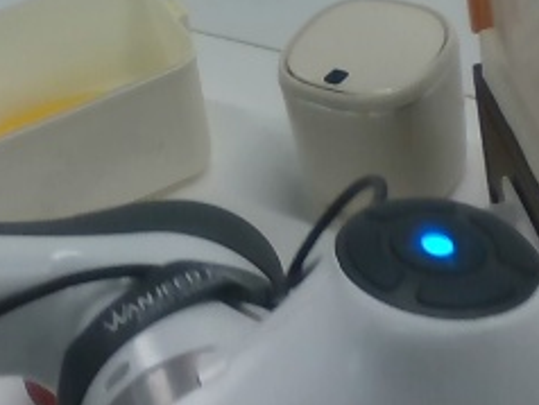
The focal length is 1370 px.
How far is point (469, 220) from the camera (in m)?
0.476
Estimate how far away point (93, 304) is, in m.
0.523
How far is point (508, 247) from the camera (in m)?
0.463
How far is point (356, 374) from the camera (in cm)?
44.2
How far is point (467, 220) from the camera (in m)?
0.476
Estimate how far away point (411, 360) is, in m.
0.437
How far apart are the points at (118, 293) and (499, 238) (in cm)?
14.4
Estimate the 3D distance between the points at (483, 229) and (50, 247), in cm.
16.8
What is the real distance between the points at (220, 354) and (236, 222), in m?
0.097
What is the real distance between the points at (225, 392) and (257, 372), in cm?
1.3
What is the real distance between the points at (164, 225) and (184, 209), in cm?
1.5
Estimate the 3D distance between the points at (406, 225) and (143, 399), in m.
0.108
